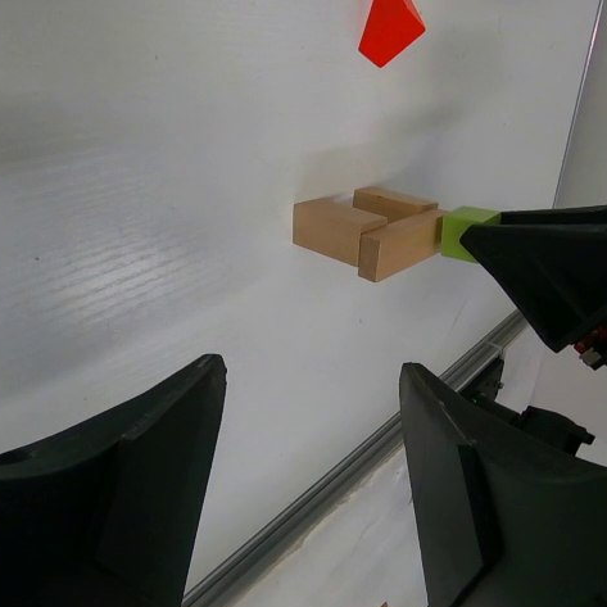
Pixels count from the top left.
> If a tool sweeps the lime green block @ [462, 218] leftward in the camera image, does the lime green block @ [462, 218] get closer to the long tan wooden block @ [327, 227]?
yes
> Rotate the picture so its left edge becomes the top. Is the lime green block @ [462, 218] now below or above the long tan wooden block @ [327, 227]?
below
